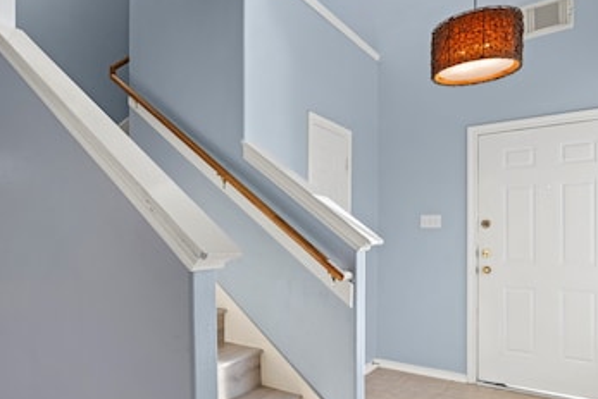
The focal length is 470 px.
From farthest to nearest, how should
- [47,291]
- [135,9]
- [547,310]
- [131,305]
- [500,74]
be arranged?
[547,310], [135,9], [500,74], [47,291], [131,305]

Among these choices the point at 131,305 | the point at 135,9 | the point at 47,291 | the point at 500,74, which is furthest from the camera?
the point at 135,9

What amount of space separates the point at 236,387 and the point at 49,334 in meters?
1.06

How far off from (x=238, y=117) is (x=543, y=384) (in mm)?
3114

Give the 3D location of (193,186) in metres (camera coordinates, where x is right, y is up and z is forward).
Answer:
(-0.65, 0.08, 2.78)

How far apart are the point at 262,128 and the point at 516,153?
2.28 metres

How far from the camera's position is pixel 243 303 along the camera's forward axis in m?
2.65

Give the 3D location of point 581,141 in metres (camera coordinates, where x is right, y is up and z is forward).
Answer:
(1.98, 0.39, 3.93)

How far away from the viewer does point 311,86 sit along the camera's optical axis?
3.44 metres

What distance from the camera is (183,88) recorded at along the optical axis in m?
2.95

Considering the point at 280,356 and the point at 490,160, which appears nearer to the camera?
the point at 280,356

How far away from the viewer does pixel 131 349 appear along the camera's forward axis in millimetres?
1339

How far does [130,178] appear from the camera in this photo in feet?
4.44

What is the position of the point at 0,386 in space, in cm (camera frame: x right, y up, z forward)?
(-130, -82, 178)

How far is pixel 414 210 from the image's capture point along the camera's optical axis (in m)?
4.47

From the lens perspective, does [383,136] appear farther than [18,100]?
Yes

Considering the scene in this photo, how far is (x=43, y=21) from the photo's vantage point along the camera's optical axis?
11.4ft

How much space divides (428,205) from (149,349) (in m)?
3.49

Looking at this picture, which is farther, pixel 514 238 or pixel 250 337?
pixel 514 238

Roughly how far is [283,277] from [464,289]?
224cm

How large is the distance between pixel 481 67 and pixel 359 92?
1.83 m

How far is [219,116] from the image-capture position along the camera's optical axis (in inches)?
110

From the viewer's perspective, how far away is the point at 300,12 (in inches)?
131
